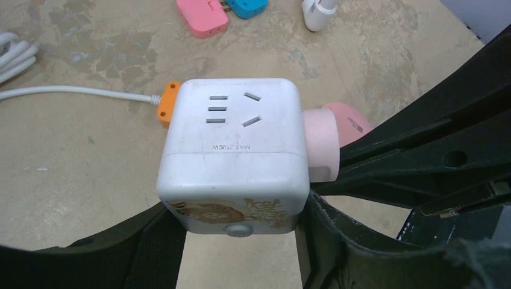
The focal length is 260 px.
- Which of the image's two halves, left or right, should you print if you want the orange socket in the print?
= left
- If the arm drove the camera straight at either of the orange socket or the white cube adapter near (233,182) at the same speed, which would leave less time to stop before impact?
= the white cube adapter
- Moving the orange socket away from the photo's centre by pulling: which side is the puller on, right or left?
= left
- Treating the picture as a map oriented with south at the top, which is further south: the white cube adapter or the orange socket?
= the orange socket
- Suppose scene points in front of the lens get negative z values. Which object's z is the maximum of the two, the orange socket or the white cube adapter?
= the white cube adapter
